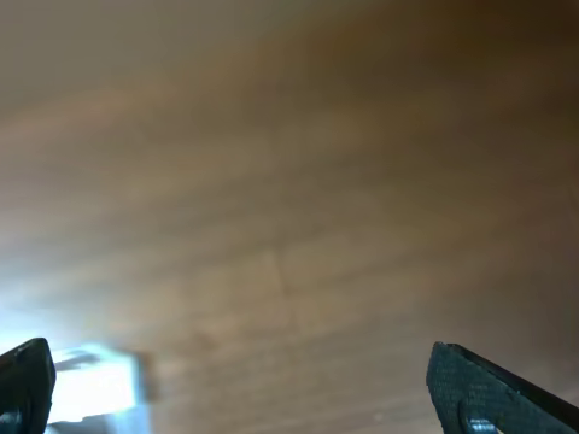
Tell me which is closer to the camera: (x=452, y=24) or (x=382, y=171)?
(x=382, y=171)

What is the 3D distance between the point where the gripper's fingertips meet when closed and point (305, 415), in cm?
35.3

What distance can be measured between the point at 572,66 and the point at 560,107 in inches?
2.68

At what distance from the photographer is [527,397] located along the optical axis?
2.74 inches

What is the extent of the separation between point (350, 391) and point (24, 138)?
54.2 centimetres

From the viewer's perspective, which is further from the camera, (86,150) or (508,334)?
(86,150)

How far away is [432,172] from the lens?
49.4 cm

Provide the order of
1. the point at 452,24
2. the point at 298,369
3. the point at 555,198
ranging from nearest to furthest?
the point at 298,369, the point at 555,198, the point at 452,24

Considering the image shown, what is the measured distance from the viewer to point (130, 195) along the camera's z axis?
489 millimetres

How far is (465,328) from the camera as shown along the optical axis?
432mm

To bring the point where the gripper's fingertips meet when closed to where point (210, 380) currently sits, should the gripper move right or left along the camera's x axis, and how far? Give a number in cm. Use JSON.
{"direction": "left", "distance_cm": 7.6}

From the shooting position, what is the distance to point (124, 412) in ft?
1.319

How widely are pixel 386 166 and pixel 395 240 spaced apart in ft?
0.310

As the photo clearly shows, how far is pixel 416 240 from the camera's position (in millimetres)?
465

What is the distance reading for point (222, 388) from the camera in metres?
0.411

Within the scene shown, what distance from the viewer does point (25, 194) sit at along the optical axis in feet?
1.615

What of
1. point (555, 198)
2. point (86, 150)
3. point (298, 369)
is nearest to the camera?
point (298, 369)

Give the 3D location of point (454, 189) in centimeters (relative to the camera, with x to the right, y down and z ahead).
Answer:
(19.4, -3.2, 48.6)

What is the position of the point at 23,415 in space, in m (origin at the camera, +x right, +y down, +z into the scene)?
(-0.056, 0.042, 0.077)

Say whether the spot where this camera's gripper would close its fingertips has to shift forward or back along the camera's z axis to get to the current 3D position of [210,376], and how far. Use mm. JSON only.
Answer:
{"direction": "forward", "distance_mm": 321}

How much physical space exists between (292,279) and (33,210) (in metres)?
0.352

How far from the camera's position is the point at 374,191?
487 millimetres

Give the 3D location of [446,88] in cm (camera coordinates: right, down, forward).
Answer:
(20.6, -17.0, 53.6)

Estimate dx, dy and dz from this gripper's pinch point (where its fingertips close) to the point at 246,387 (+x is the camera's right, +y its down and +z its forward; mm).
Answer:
(-36, 146, 317)

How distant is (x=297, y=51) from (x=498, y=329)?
43.3 cm

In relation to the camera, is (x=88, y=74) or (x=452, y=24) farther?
(x=452, y=24)

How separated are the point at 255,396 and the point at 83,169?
1.190ft
